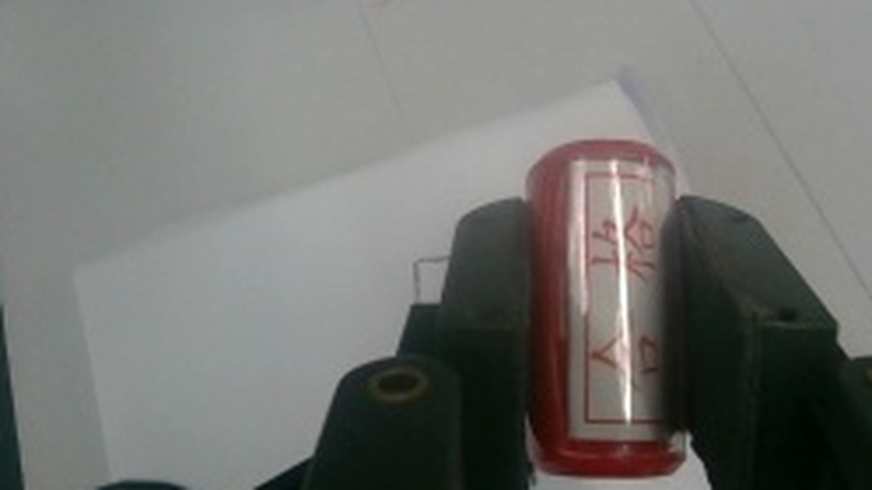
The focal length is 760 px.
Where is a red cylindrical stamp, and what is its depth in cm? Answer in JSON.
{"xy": [600, 183], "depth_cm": 10.3}
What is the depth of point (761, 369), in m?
0.076
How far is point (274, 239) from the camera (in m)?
0.190
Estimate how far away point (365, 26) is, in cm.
21.9
